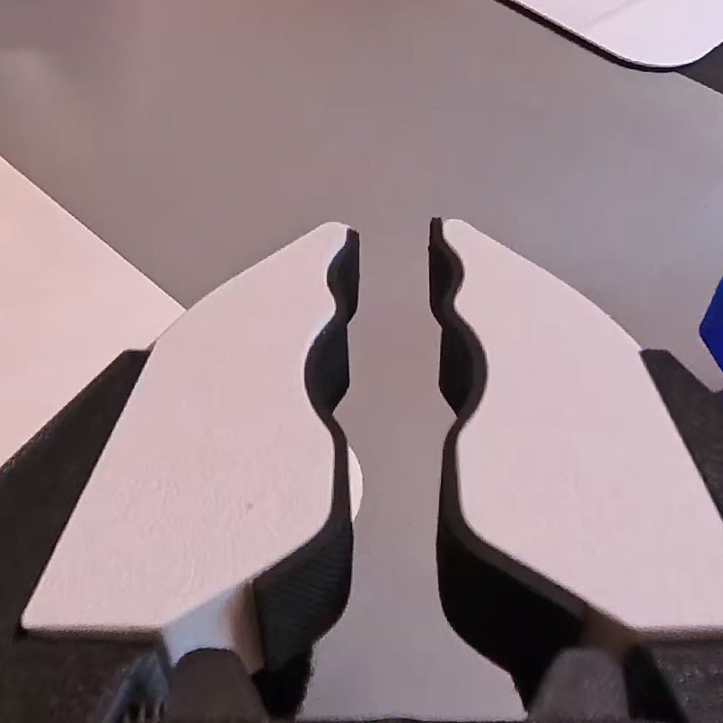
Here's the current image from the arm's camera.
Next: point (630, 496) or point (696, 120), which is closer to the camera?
point (630, 496)

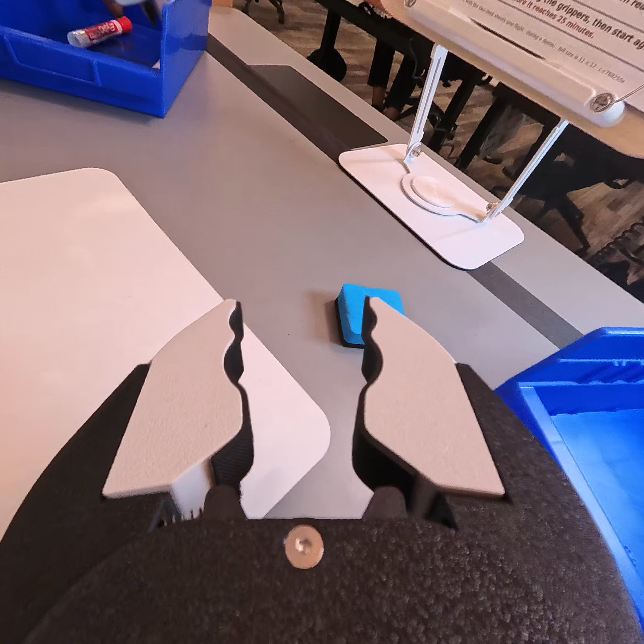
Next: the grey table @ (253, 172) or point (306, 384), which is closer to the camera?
point (306, 384)

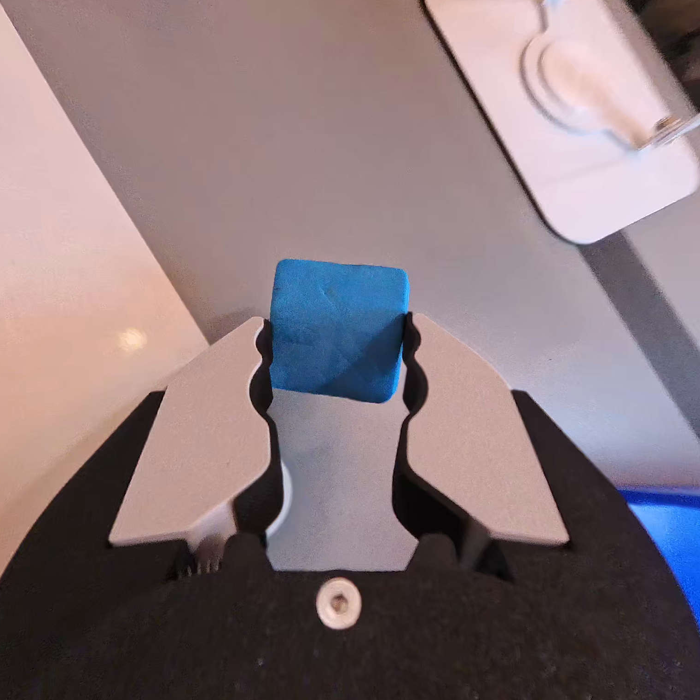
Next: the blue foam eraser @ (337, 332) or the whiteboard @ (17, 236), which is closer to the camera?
the blue foam eraser

